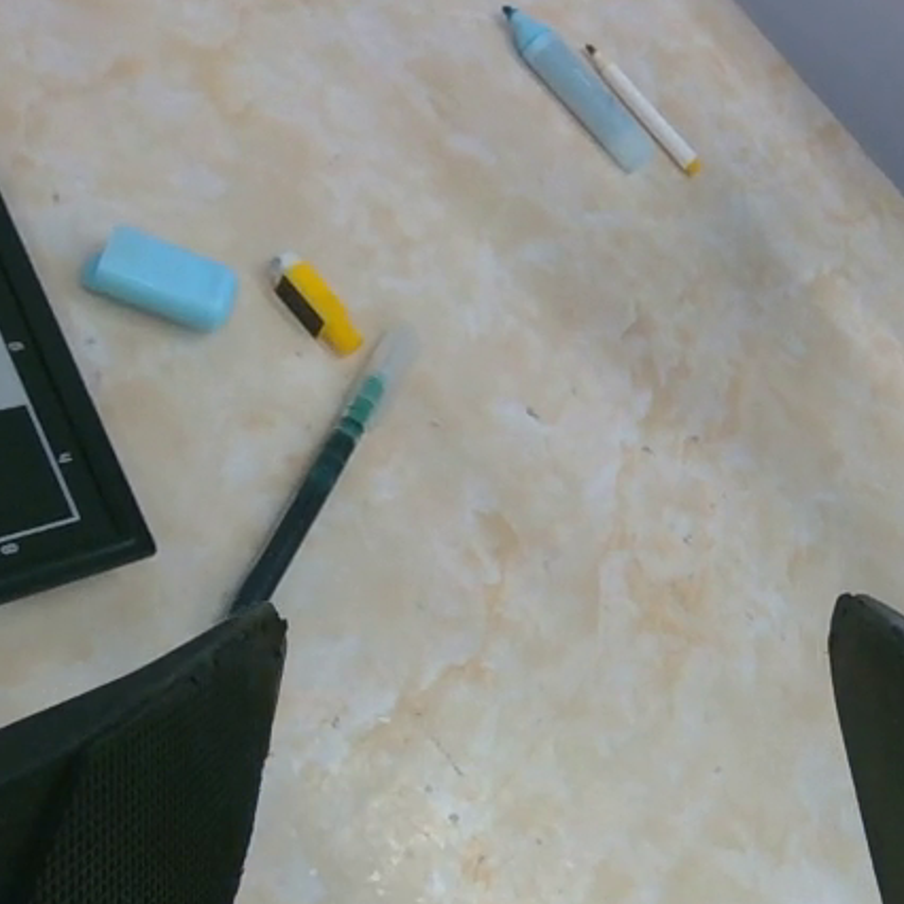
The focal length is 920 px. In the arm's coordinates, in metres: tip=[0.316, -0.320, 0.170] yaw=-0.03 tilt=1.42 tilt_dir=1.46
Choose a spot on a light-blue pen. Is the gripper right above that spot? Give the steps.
Light-blue pen: pixel (557, 64)
Spot straight below the gripper: (310, 799)
Offset right in the image ≈ 0.063 m
Offset up in the image ≈ 0.353 m
Image right, in the arm's axes = (cos(yaw), sin(yaw)) = (cos(-0.03), sin(-0.03)) = (1.000, -0.030)
Image up, in the arm's axes = (-sin(yaw), cos(yaw)) = (0.030, 1.000)
Move = offset right · image right + offset up · image up = 0.063 · (1.000, -0.030) + 0.353 · (0.030, 1.000) = (0.074, 0.351) m
Target = tip + move = (0.316, -0.320) + (0.074, 0.351) = (0.390, 0.031) m
Length of the move = √(0.074² + 0.351²) = 0.359 m
Lined up (within 0.02 m)? 0.359 ≥ 0.02, so no
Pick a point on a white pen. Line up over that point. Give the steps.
White pen: pixel (612, 75)
Spot straight below the gripper: (310, 799)
Offset right in the image ≈ 0.099 m
Offset up in the image ≈ 0.378 m
Image right, in the arm's axes = (cos(yaw), sin(yaw)) = (cos(-0.03), sin(-0.03)) = (1.000, -0.030)
Image up, in the arm's axes = (-sin(yaw), cos(yaw)) = (0.030, 1.000)
Move = offset right · image right + offset up · image up = 0.099 · (1.000, -0.030) + 0.378 · (0.030, 1.000) = (0.110, 0.375) m
Target = tip + move = (0.316, -0.320) + (0.110, 0.375) = (0.426, 0.055) m
Length of the move = √(0.110² + 0.375²) = 0.391 m
Lined up before the move (within 0.02 m)? 0.391 ≥ 0.02, so no
